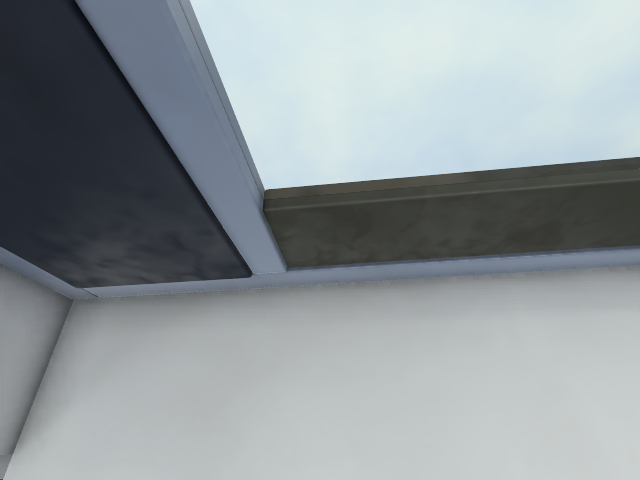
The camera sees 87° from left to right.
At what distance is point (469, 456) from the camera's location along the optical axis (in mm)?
268

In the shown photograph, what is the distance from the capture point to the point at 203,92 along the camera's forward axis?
0.542 feet

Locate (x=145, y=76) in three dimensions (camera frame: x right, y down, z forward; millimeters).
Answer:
(-81, -76, 157)

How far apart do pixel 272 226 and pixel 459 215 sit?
14.7 cm

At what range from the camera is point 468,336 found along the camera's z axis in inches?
12.43

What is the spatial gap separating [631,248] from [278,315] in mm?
335

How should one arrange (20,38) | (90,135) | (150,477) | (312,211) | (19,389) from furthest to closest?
(19,389), (150,477), (312,211), (90,135), (20,38)

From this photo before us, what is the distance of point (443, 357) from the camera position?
309 millimetres

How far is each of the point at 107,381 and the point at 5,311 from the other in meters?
0.112

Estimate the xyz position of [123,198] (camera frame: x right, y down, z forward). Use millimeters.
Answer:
(-132, -28, 226)

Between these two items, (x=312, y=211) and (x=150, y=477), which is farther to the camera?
(x=150, y=477)

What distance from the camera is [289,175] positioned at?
1739mm

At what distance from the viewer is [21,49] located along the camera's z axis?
142mm

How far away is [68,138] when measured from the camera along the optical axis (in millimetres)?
183

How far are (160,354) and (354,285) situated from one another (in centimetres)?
21.0

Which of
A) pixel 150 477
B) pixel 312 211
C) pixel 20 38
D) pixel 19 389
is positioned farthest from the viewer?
pixel 19 389

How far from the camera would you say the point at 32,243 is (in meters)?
0.274

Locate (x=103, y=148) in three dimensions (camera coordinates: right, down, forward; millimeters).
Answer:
(-121, -51, 189)

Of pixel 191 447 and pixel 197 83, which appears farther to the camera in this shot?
pixel 191 447

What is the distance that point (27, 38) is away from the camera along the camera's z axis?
0.453ft

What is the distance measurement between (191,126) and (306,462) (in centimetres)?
27.0

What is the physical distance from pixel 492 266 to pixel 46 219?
14.87 inches
